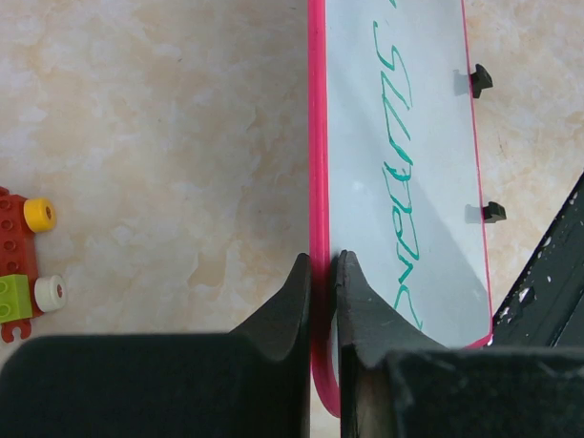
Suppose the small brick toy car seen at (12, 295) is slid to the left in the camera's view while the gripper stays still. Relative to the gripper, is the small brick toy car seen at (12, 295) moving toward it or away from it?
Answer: away from it
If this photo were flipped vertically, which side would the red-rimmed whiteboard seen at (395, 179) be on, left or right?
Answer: right
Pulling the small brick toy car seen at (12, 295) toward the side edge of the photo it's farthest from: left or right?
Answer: right
